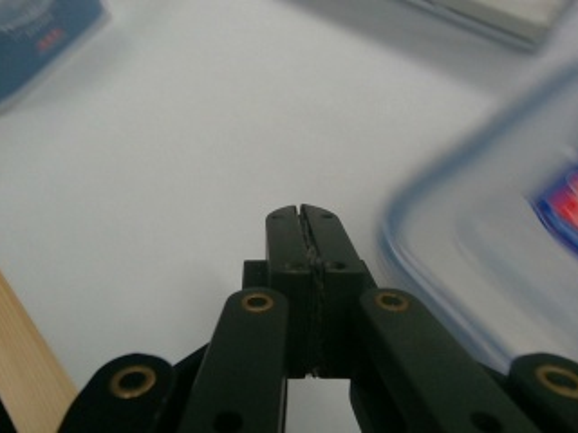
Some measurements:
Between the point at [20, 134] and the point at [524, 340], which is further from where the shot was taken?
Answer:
The point at [20, 134]
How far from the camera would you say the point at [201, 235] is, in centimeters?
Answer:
18.1 cm
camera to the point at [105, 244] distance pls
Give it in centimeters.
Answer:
18.2 cm
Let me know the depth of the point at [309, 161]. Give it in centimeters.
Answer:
19.7 cm
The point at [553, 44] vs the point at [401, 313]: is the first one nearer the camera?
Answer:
No
